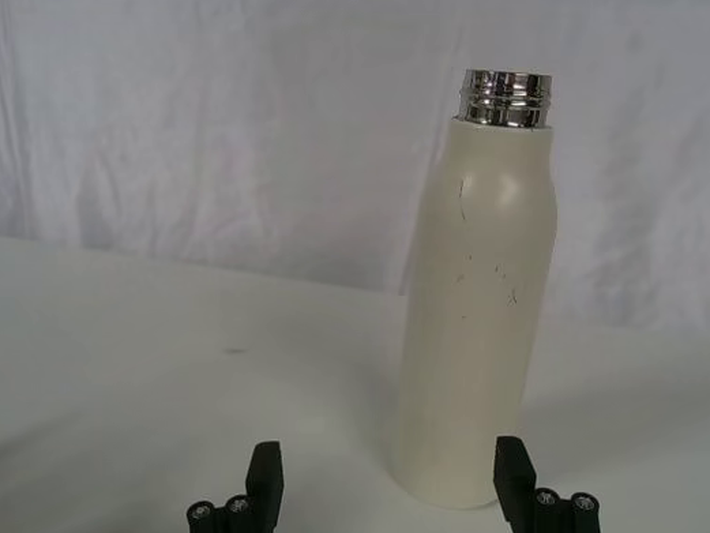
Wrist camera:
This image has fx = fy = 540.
d(the thermos located at (x=479, y=316), the surface at (x=376, y=173))	14.3 inches
the thermos located at (x=479, y=316)/the surface at (x=543, y=366) farther from lens	the surface at (x=543, y=366)
depth of the surface at (x=376, y=173)	23.3 inches
the surface at (x=603, y=255) behind the surface at (x=4, y=446) (depth)	9.0 inches
